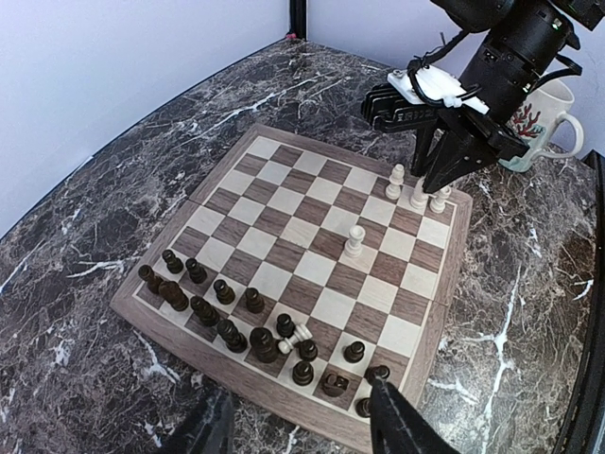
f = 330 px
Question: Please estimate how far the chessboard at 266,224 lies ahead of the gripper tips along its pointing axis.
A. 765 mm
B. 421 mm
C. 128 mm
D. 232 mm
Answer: D.

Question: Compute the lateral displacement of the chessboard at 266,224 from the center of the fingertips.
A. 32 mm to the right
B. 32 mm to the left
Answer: B.

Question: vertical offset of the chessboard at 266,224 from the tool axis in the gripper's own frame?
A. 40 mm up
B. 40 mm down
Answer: B.

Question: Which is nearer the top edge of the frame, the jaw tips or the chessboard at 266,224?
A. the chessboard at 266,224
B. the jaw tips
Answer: A.

